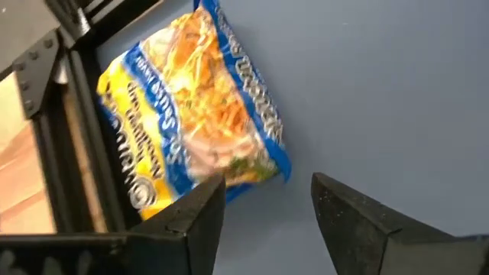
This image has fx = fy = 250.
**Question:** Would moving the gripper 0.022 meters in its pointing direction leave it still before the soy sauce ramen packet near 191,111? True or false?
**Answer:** True.

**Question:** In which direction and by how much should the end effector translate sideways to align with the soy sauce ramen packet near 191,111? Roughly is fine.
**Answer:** Approximately 4 centimeters left.

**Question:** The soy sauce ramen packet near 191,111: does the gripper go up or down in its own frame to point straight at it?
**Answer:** Shift up.

